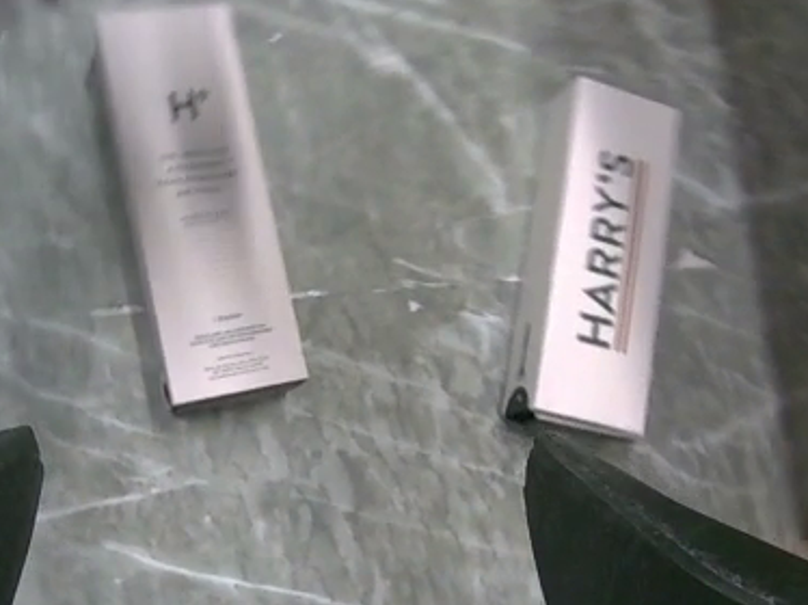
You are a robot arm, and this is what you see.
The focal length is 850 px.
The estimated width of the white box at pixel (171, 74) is 6 centimeters.
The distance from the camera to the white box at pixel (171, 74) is 36 centimeters.
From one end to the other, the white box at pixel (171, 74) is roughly 17 centimeters.
